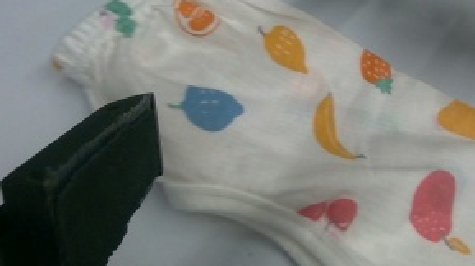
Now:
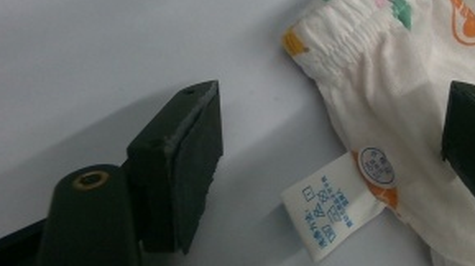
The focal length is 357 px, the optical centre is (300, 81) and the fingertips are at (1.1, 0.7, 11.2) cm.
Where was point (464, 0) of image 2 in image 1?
[202, 5]
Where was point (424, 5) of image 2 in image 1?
[152, 17]
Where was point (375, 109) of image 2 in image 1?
[107, 95]
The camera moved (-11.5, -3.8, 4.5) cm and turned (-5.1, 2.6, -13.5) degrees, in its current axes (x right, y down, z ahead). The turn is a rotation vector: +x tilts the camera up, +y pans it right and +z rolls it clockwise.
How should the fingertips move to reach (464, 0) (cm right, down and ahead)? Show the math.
Same point in image 1: (202, 5)
Lens distortion: small
With the camera's turn undone = (202, 5) rotated by (5.1, -2.6, 13.5) degrees = (207, -54)
Shift in x = 207 - 464 = -257 px
Pixels from centre = 207 - 300 = -93 px
Depth = (focal length · move right - pixels from centre · move ahead) / shift = (357 · (-11.5) - (-93) · 4.5) / (-257) = (-4105.5 - (-418.5)) / (-257) = -3687 / (-257) = 14.3 cm
Right of the camera = (x - centre x) · depth / focal length = (464 - 300) · 14.3 / 357 = 6.6 cm
Down from the camera = (y - centre y) · depth / focal length = (0 - 81) · 14.3 / 357 = -3.2 cm
From the fingertips = (right, down, depth) - fingertips = (6.6, -3.2, 14.3) - (1.1, 0.7, 11.2) = (5.5, -3.9, 3.1) cm
Would closing now pinch that exact spot? no
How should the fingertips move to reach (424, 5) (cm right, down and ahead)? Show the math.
Same point in image 1: (152, 17)
Lens distortion: small
With the camera's turn undone = (152, 17) rotated by (5.1, -2.6, 13.5) degrees = (153, -54)
Shift in x = 153 - 424 = -271 px
Pixels from centre = 153 - 300 = -147 px
Depth = (focal length · move right - pixels from centre · move ahead) / shift = (357 · (-11.5) - (-147) · 4.5) / (-271) = (-4105.5 - (-661.5)) / (-271) = -3444 / (-271) = 12.7 cm
Right of the camera = (x - centre x) · depth / focal length = (424 - 300) · 12.7 / 357 = 4.4 cm
Down from the camera = (y - centre y) · depth / focal length = (5 - 81) · 12.7 / 357 = -2.7 cm
From the fingertips = (right, down, depth) - fingertips = (4.4, -2.7, 12.7) - (1.1, 0.7, 11.2) = (3.3, -3.4, 1.5) cm
Would closing now pinch that exact spot? no
